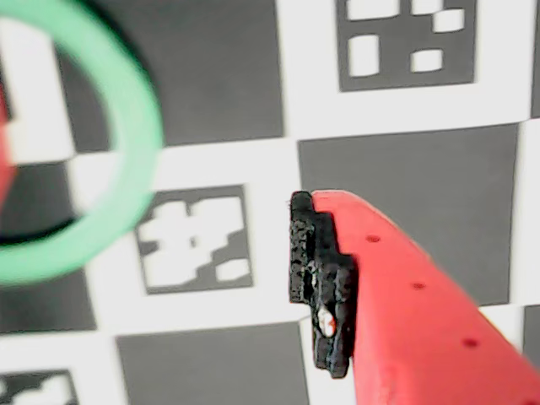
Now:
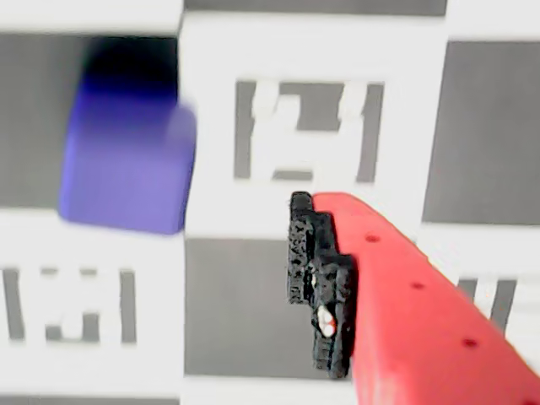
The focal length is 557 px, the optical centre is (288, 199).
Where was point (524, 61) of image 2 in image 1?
out of view
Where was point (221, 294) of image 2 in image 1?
out of view
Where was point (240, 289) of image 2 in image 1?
out of view
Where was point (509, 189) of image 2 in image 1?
out of view
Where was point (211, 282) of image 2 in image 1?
out of view
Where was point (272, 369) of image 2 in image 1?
out of view
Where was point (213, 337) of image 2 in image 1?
out of view
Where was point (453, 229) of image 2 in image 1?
out of view
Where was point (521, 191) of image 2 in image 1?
out of view
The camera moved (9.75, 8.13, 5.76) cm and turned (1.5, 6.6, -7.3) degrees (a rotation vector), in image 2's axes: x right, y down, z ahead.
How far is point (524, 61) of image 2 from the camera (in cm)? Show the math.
Same point in image 1: out of view, so can't triangulate
Depth by eye ≈ 14.5 cm
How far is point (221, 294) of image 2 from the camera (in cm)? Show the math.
Same point in image 1: out of view, so can't triangulate
Depth by eye ≈ 17.4 cm
